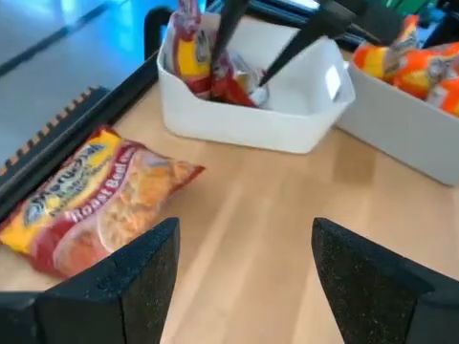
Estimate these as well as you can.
Tapping the packet @ 91,209 on its left edge sends it which way, away from the centre or toward the centre of the image? toward the centre
If the packet @ 91,209 were pushed farther away from the gripper in the camera view, which side of the gripper would it end up on, left or right? left
